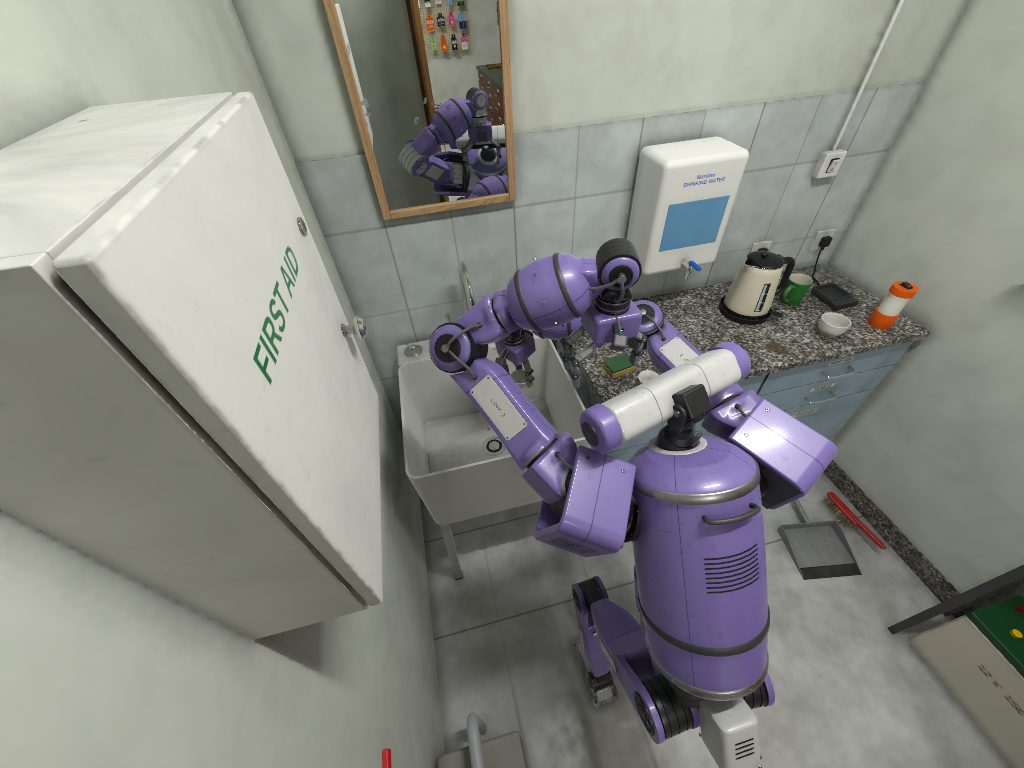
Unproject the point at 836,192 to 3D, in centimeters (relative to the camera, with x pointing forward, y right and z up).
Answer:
(154.9, 121.8, 71.9)

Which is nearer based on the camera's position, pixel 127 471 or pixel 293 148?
pixel 127 471

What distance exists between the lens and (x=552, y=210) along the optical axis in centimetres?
133.2

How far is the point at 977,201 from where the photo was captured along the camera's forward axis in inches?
50.05

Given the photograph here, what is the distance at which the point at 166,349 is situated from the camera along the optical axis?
0.212 metres

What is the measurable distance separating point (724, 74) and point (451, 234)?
2.980 feet

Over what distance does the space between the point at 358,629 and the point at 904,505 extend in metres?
2.092

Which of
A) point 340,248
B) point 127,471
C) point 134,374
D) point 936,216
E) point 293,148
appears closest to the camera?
point 134,374

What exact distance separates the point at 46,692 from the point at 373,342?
52.01 inches

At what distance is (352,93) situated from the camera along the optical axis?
985mm

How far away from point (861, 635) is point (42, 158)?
7.697 ft

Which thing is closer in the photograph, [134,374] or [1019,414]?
[134,374]

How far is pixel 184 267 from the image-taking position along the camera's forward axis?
241 mm

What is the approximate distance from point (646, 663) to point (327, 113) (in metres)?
1.542

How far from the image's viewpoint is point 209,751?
1.249 ft

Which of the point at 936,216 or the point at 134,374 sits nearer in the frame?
the point at 134,374

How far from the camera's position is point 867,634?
1.555 metres

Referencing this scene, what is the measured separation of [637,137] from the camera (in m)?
1.238

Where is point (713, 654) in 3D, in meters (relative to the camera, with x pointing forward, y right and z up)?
(0.693, 0.338, -0.454)

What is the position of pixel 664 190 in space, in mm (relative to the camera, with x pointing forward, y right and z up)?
(1194, 441, 560)

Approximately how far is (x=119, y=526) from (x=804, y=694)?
199.3cm

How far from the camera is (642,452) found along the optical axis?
762 mm

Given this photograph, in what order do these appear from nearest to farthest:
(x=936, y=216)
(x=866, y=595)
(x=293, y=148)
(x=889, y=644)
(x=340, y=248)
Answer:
(x=293, y=148) → (x=340, y=248) → (x=936, y=216) → (x=889, y=644) → (x=866, y=595)
